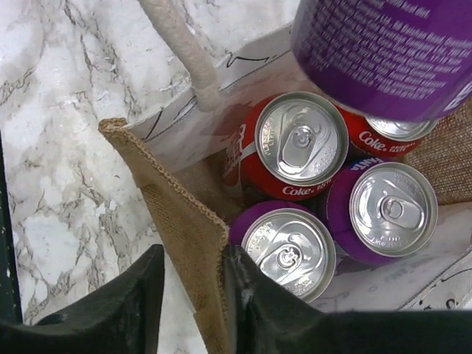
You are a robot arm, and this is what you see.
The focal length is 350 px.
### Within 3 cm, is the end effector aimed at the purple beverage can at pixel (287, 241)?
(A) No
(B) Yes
A

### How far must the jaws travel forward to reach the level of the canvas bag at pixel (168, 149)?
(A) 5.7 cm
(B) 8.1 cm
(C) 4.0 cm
B

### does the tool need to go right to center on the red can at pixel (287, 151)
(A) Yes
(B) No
A

